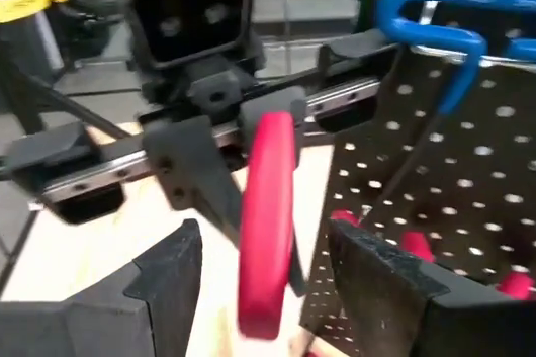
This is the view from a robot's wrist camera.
[request] Shift needed to aim at the smooth red handle at (266, 215), excluding any forward motion?
[reply] Move 2 millimetres left and 13 millimetres up.
[request] Distance from the jaw tips to the peg board at (473, 198) along the approach axis?
[reply] Approximately 93 millimetres.
[request] how much to nudge the hand left or right for the peg board at (473, 198)
[reply] 141 millimetres right, approximately.
